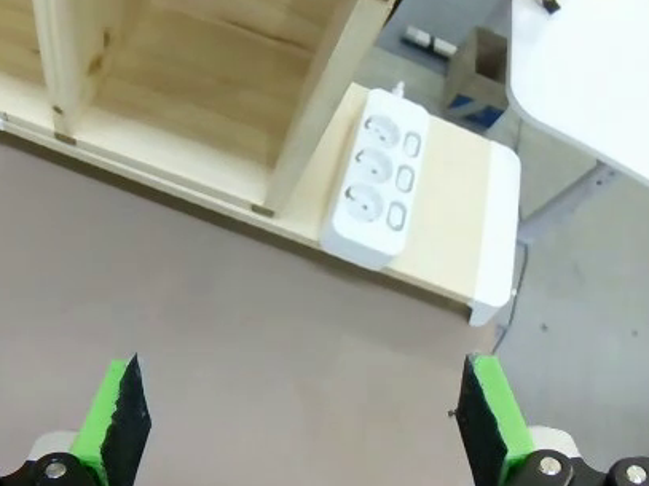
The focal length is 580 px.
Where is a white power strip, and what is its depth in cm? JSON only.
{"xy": [365, 230], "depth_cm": 49.0}
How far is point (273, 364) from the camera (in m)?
0.515
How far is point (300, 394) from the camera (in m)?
0.509
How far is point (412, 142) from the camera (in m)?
0.548
